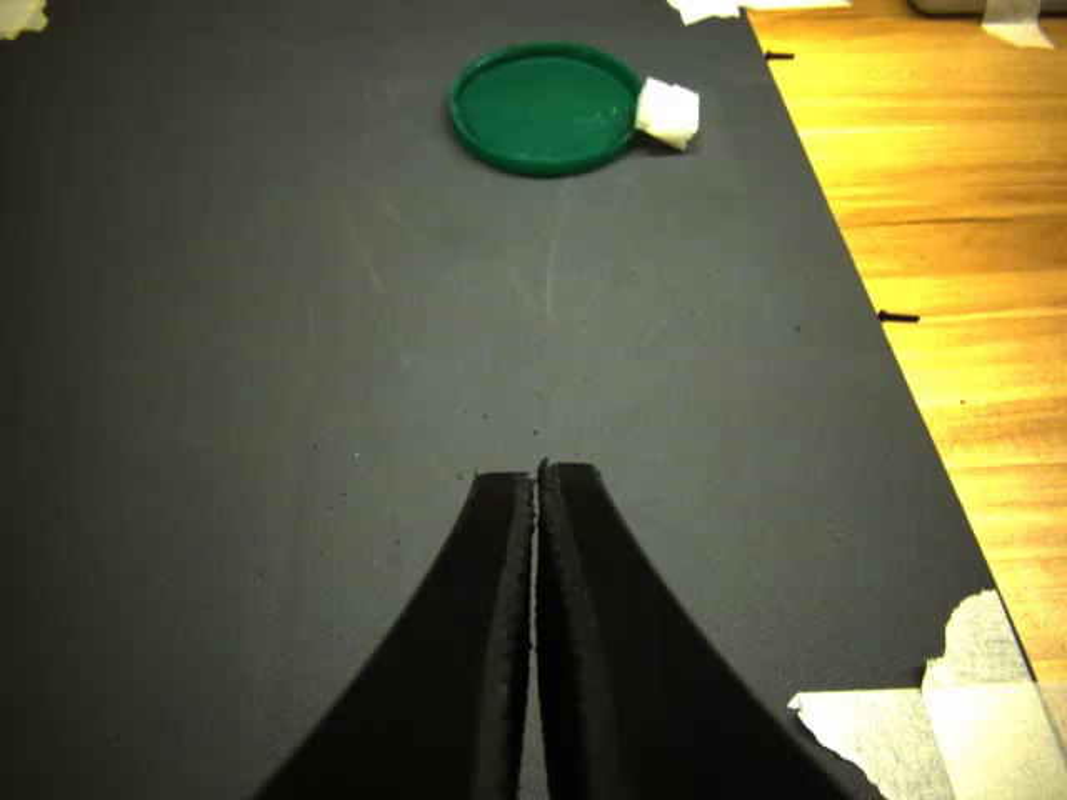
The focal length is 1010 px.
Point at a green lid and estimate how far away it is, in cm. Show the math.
Location: (542, 107)
Endpoints: (452, 109), (634, 109)
Size in pixels = 634 − 452 = 182 px
Real size ≈ 7.0 cm
Distance from the camera = focal length × real size ÷ size in pixels = 1010 × 7.0 ÷ 182 = 38.8 cm
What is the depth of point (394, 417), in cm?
29.6
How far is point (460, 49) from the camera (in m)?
0.41
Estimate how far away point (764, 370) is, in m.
0.31
